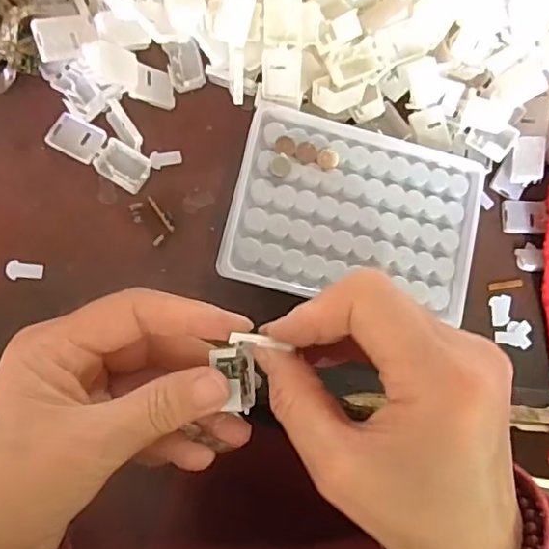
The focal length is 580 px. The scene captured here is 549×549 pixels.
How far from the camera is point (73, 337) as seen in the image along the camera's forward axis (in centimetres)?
21.7

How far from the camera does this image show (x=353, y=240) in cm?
30.2

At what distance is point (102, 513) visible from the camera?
380mm

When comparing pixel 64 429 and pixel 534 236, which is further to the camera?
pixel 534 236

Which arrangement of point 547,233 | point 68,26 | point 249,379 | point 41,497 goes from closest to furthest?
point 41,497
point 249,379
point 68,26
point 547,233

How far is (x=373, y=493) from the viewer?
0.18 m

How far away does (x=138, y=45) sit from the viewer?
0.970 ft

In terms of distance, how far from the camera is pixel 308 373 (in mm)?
210

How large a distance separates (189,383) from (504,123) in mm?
231

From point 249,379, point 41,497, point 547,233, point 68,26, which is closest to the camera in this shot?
point 41,497

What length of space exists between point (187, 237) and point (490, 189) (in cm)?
18.5

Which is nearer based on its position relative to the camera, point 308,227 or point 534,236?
point 308,227

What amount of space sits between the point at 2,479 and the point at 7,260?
0.435ft

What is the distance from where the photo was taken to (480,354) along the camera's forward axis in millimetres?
187

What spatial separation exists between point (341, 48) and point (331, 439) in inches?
8.11

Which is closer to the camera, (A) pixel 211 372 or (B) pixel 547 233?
(A) pixel 211 372

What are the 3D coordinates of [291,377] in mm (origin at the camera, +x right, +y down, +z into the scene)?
(6, 38, 209)

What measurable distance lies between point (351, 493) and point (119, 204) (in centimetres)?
19.4

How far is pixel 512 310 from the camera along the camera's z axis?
34.0cm

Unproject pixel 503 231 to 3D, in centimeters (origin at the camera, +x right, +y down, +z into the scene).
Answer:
(13.8, -2.6, 34.7)

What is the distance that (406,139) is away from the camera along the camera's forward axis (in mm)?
329

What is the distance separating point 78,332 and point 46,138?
135 millimetres

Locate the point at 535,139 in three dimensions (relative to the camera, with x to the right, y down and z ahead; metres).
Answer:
(0.151, -0.078, 0.331)
